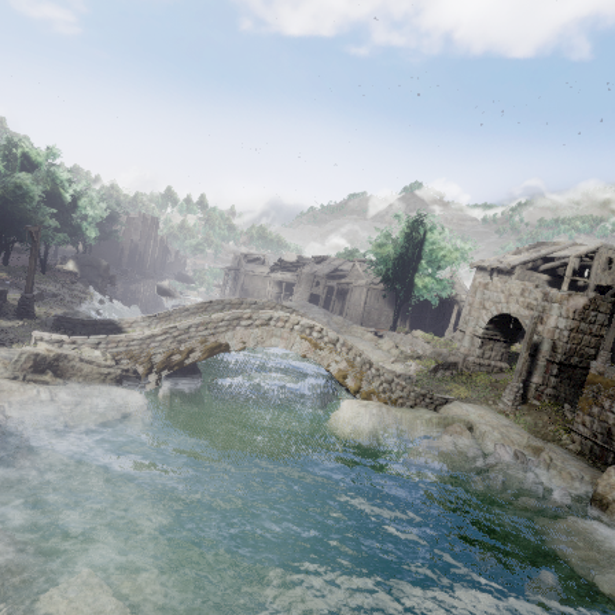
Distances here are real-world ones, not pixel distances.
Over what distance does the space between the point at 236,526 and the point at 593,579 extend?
31.5 ft

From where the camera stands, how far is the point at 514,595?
444 inches

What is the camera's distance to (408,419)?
20.7 meters

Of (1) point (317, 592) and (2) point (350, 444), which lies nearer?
(1) point (317, 592)

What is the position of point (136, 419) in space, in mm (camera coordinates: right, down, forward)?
(-6214, 4063, 15567)

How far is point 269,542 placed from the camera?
11.8 metres

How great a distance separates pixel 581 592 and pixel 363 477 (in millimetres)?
6647

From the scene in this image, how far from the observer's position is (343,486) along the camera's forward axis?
15554mm

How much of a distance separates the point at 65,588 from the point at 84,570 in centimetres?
53

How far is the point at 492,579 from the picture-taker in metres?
11.8

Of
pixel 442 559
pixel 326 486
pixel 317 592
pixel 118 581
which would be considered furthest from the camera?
pixel 326 486

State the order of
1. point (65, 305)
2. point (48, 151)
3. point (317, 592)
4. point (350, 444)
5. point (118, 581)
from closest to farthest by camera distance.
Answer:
1. point (118, 581)
2. point (317, 592)
3. point (350, 444)
4. point (65, 305)
5. point (48, 151)

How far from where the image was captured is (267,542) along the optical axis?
1176cm

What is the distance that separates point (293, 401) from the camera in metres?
23.6

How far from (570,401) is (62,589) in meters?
23.4

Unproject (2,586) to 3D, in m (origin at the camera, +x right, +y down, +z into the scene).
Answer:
(-5.30, 4.85, 7.33)

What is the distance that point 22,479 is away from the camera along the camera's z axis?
36.0ft

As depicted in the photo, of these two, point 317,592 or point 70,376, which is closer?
point 317,592

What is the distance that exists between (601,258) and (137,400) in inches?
1379

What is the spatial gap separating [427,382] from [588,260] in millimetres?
24835

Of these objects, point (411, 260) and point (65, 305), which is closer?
point (65, 305)

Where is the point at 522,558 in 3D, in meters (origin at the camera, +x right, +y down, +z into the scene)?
(5.99, 7.05, 12.78)

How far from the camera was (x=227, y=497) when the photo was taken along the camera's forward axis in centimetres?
1339
